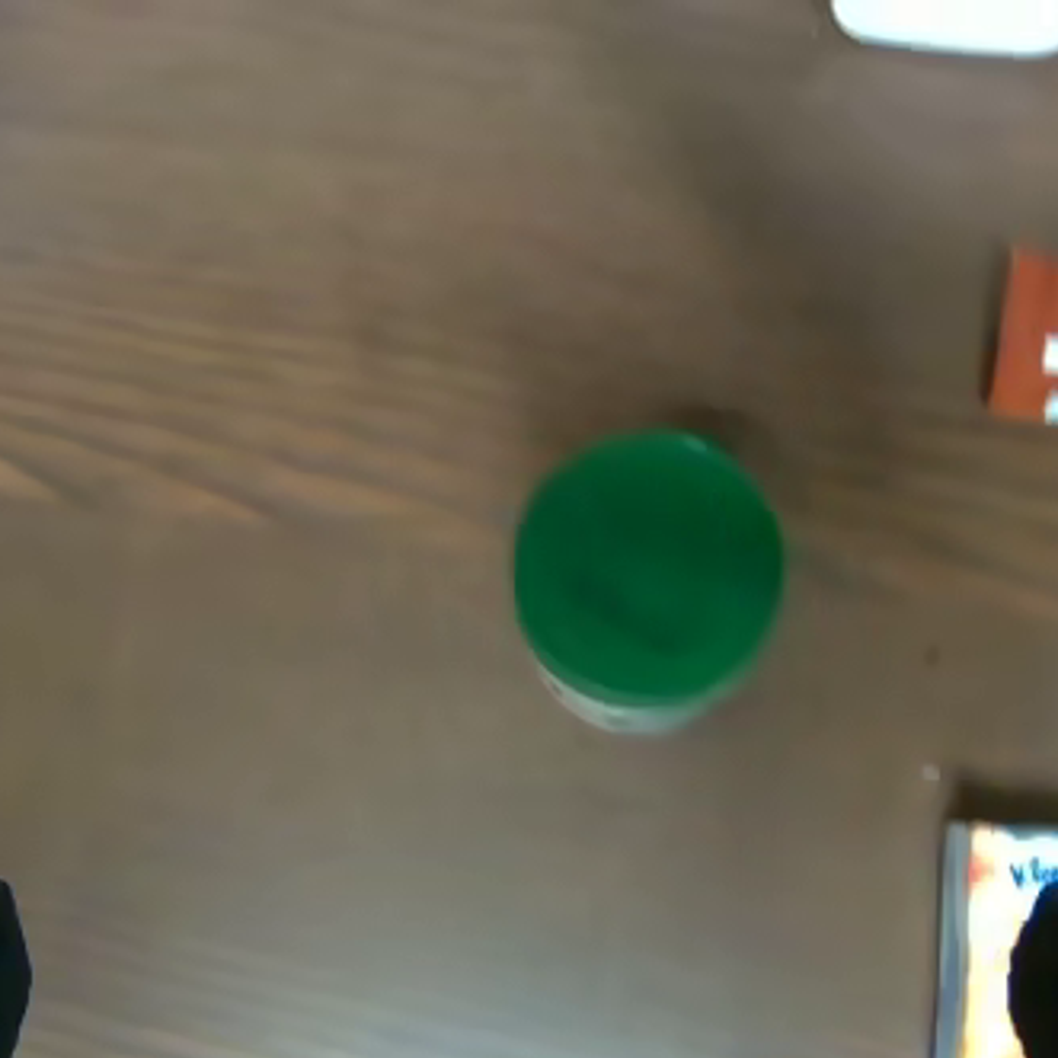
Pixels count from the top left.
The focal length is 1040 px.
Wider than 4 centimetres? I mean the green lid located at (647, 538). Yes
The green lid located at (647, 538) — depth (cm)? 24.8 centimetres
